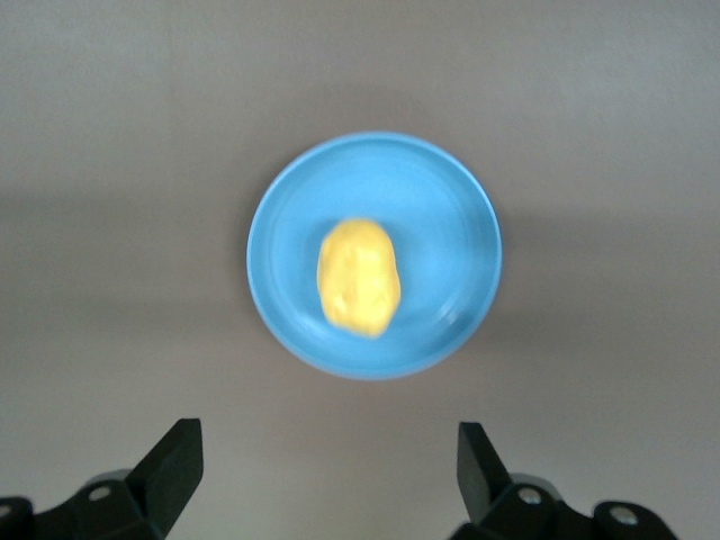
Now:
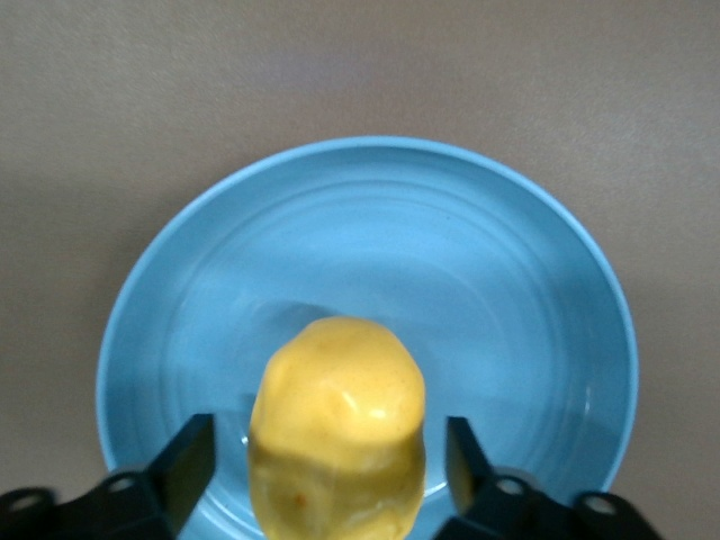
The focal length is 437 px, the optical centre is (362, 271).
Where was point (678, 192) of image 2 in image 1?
[521, 135]
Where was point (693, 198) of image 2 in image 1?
[529, 137]
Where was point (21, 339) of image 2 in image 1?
[201, 250]
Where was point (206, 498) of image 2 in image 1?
[299, 319]
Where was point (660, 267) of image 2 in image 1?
[517, 175]
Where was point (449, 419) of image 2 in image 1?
on the gripper
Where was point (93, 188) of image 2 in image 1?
[227, 173]
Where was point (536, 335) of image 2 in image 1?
[452, 219]
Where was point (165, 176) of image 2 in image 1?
[260, 162]
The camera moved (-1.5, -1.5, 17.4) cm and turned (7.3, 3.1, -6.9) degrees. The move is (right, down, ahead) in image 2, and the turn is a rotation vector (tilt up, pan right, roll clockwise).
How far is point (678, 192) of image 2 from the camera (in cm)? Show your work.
Match in image 1: (521, 135)
Lens distortion: small
With the camera's turn undone = (521, 135) rotated by (-7.3, -3.1, 6.9) degrees = (502, 213)
Disparity in x = 502 - 678 = -176 px
Pixels from centre = 502 - 362 = 140 px
Depth = (focal length * move right - pixels from centre * move ahead) / disparity = (437 * (-1.5) - 140 * 17.4) / (-176) = (-655.5 - 2436) / (-176) = -3091.5 / (-176) = 17.6 cm
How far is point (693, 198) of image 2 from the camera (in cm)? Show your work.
Match in image 1: (529, 137)
Lens distortion: small
With the camera's turn undone = (529, 137) rotated by (-7.3, -3.1, 6.9) degrees = (509, 216)
Disparity in x = 509 - 693 = -184 px
Pixels from centre = 509 - 362 = 147 px
Depth = (focal length * move right - pixels from centre * move ahead) / disparity = (437 * (-1.5) - 147 * 17.4) / (-184) = (-655.5 - 2557.8) / (-184) = -3213.3 / (-184) = 17.5 cm
